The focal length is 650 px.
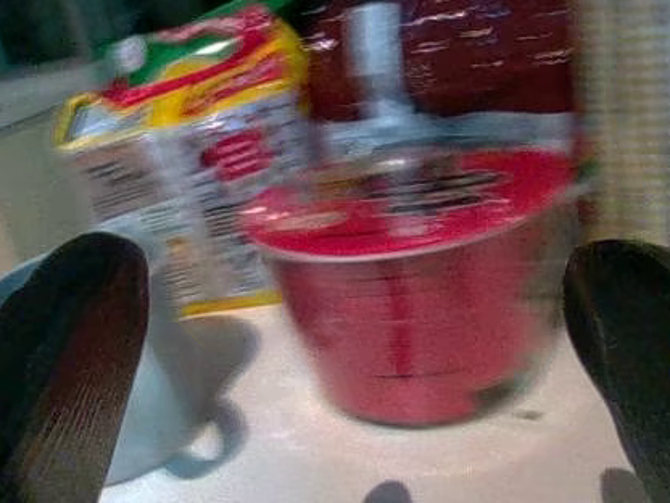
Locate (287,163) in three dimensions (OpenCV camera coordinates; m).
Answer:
(-0.025, -0.046, 0.339)

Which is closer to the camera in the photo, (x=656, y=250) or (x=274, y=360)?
(x=656, y=250)

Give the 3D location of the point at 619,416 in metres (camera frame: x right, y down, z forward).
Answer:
(0.039, 0.023, 0.093)

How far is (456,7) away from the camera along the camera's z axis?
0.953ft

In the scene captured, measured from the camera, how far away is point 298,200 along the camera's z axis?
11.26 inches

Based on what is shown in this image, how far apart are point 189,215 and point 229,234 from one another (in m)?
0.024

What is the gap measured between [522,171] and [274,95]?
0.447ft

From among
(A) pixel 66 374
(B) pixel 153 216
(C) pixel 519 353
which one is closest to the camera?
(A) pixel 66 374

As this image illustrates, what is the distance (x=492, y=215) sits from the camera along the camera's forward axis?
22.3 centimetres

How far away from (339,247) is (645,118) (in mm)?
110

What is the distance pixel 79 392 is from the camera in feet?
0.236

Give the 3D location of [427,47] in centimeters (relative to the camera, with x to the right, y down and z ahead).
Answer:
(4.2, -9.3, 29.5)

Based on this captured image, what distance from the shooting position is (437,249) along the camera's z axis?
214mm

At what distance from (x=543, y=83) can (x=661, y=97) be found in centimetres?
7.9

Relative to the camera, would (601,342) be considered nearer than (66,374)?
No

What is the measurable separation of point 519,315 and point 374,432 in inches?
2.83

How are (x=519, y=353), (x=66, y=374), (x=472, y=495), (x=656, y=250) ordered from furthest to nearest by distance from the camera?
(x=519, y=353) → (x=472, y=495) → (x=656, y=250) → (x=66, y=374)

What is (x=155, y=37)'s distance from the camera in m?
0.429

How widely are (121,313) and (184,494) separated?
0.185 m

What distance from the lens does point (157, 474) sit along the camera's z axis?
0.262m

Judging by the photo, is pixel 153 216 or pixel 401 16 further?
pixel 153 216

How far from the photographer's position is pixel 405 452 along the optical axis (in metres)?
0.246

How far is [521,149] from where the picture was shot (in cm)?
28.5
